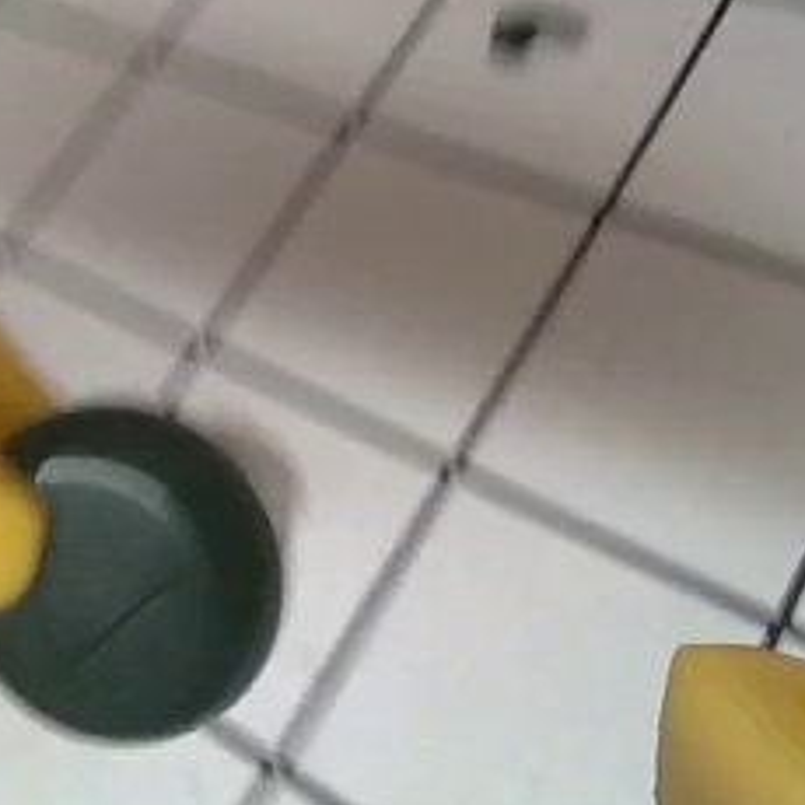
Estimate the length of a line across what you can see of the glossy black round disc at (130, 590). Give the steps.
Actual span ≈ 4.6 cm
Edges: (98, 738), (169, 416)
Span in pixels = sqrt((169 - 98)^2 + (738 - 416)^2) = 330 px
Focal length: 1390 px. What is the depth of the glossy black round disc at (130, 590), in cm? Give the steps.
Distance = focal length * actual span / span in pixels = 1390 * 4.6 / 330 = 19.4 cm
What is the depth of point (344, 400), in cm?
44.1
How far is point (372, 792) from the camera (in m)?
0.37
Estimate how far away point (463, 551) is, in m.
0.40
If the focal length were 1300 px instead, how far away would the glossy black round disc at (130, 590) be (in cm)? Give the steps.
Distance = focal length * actual span / span in pixels = 1300 * 4.6 / 330 = 18.1 cm
